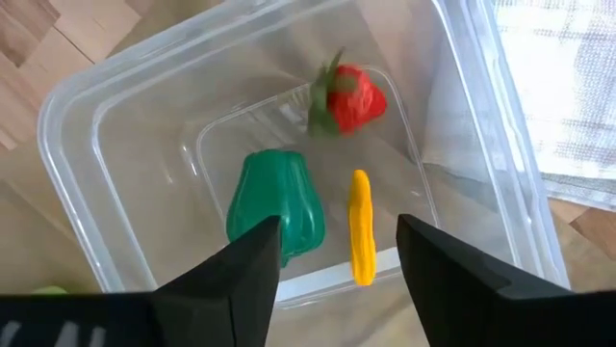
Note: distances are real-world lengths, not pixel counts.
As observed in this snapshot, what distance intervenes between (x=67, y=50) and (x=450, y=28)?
0.715ft

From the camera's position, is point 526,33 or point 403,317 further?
point 403,317

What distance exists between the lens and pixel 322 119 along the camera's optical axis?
0.177m

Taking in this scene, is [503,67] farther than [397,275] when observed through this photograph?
No

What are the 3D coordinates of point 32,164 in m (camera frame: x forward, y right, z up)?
(0.195, -0.178, 0.006)

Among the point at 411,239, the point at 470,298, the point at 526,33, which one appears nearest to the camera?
the point at 470,298

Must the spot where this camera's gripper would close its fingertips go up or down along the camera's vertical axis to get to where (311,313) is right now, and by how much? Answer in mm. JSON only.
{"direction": "down", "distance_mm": 69}

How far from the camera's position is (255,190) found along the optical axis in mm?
138

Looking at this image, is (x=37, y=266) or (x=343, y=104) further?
(x=37, y=266)

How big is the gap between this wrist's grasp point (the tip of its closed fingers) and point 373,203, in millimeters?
76

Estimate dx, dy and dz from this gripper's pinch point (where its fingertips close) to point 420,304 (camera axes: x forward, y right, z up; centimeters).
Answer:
(-2.1, 2.0, -1.8)

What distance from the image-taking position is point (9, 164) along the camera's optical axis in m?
0.196

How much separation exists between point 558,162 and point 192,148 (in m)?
0.197

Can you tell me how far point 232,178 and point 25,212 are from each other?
5.52 inches

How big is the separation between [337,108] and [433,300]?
0.108 metres

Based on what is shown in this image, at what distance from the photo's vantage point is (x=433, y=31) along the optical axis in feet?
0.544

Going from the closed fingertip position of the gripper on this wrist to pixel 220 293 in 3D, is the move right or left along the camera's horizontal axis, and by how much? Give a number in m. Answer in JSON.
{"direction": "left", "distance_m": 0.028}

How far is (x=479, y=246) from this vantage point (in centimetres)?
18.1

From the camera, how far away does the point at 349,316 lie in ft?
0.635

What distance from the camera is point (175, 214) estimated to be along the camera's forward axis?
0.192 m

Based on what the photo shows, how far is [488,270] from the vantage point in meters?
0.066

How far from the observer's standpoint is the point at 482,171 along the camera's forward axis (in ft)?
0.574

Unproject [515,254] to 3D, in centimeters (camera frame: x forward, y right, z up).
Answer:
(17.9, 11.7, -4.7)

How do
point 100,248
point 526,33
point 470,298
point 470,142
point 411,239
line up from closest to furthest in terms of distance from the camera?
point 470,298
point 411,239
point 526,33
point 470,142
point 100,248

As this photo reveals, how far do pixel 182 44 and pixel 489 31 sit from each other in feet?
0.529

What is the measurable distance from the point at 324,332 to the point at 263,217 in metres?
0.106

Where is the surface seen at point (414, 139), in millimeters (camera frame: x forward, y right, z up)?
(175, 56, 20)
